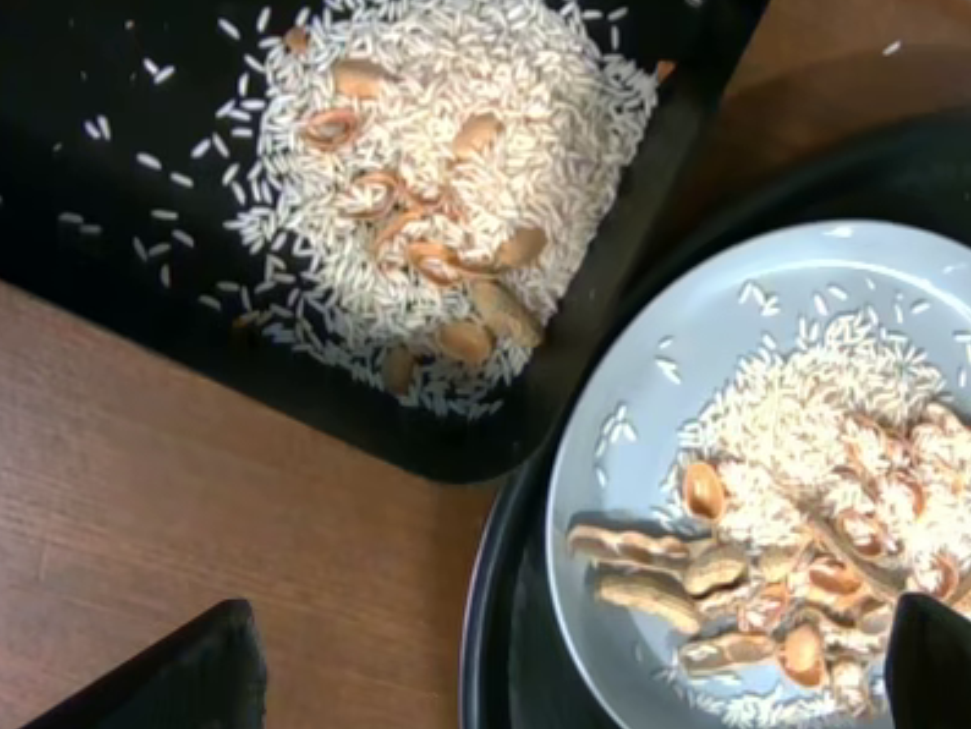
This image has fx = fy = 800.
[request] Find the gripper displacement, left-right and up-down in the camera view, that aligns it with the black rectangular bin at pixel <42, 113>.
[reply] 15.2 centimetres to the left; 3.7 centimetres up
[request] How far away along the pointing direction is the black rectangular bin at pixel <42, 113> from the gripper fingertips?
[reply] 15.9 centimetres
